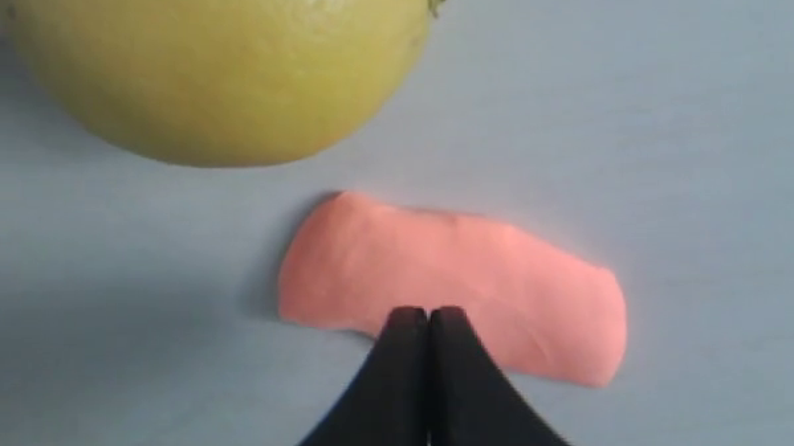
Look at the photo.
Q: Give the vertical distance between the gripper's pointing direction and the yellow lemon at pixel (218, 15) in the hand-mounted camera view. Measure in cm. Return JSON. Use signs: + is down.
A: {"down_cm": -6.3}
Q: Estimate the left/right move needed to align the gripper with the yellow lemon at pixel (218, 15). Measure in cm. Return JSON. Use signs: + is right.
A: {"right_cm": -2.9}
